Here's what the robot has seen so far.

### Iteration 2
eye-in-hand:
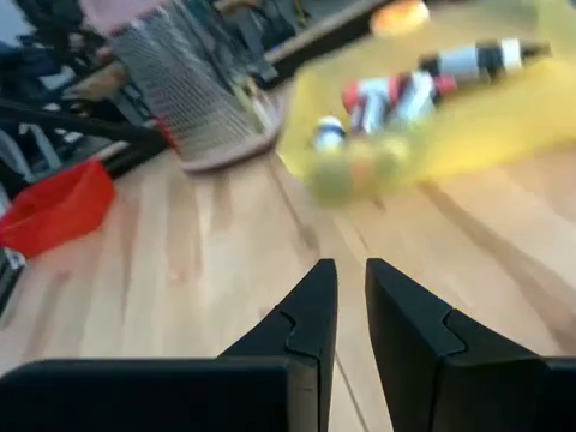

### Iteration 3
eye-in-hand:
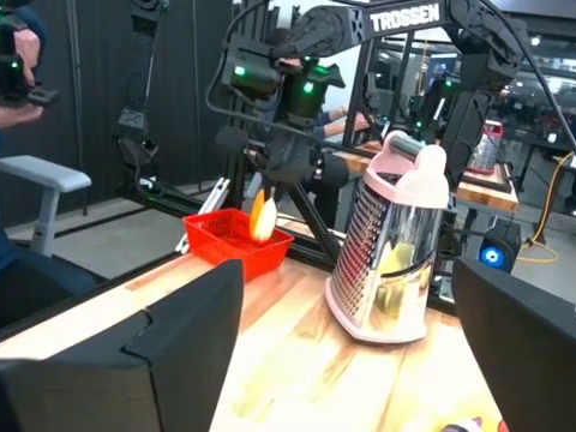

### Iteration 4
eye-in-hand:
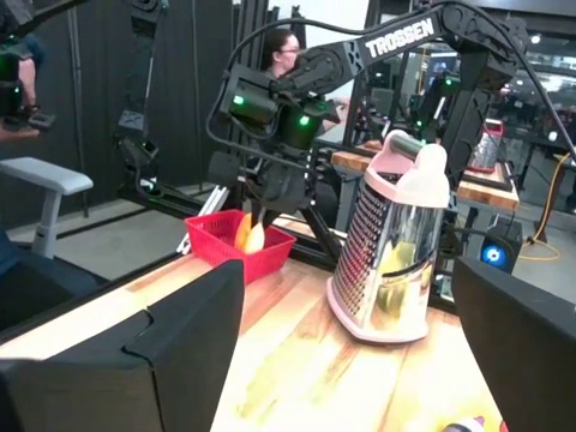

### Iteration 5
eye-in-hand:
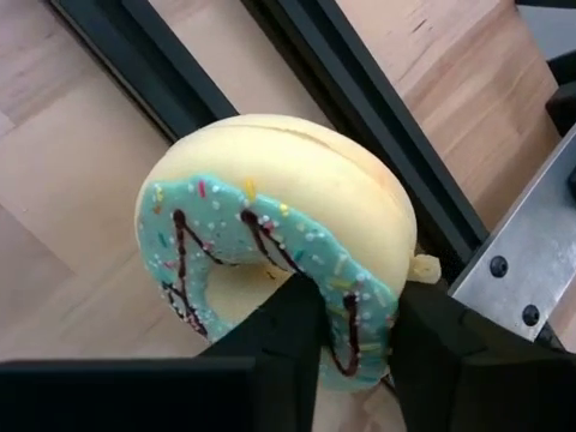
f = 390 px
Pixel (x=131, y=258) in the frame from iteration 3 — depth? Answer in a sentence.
The image puts pixel (x=131, y=258) in the frame from iteration 3 at a depth of 2329 millimetres.

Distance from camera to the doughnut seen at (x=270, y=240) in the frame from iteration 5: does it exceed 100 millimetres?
No

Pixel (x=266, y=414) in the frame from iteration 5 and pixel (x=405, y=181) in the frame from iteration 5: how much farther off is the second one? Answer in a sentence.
Relative to pixel (x=266, y=414) in the frame from iteration 5, pixel (x=405, y=181) in the frame from iteration 5 is further back by 117 millimetres.

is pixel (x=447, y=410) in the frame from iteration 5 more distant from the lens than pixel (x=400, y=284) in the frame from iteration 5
No

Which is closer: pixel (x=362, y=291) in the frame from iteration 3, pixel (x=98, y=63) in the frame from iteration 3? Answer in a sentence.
Comparing how far pixel (x=362, y=291) in the frame from iteration 3 and pixel (x=98, y=63) in the frame from iteration 3 are from the camera, the nearer is pixel (x=362, y=291) in the frame from iteration 3.

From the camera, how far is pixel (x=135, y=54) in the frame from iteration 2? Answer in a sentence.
Pixel (x=135, y=54) in the frame from iteration 2 sits 436 millimetres from the camera.

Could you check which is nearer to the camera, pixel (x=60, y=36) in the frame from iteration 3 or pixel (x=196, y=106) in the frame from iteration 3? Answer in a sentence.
Of pixel (x=60, y=36) in the frame from iteration 3 and pixel (x=196, y=106) in the frame from iteration 3, the one in front from the camera's view is pixel (x=60, y=36) in the frame from iteration 3.

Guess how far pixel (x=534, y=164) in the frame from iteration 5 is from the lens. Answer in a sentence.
Pixel (x=534, y=164) in the frame from iteration 5 is at a depth of 207 millimetres.

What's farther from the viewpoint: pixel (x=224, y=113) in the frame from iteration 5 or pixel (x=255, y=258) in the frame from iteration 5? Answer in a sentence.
Of pixel (x=224, y=113) in the frame from iteration 5 and pixel (x=255, y=258) in the frame from iteration 5, the one farther from the camera is pixel (x=224, y=113) in the frame from iteration 5.

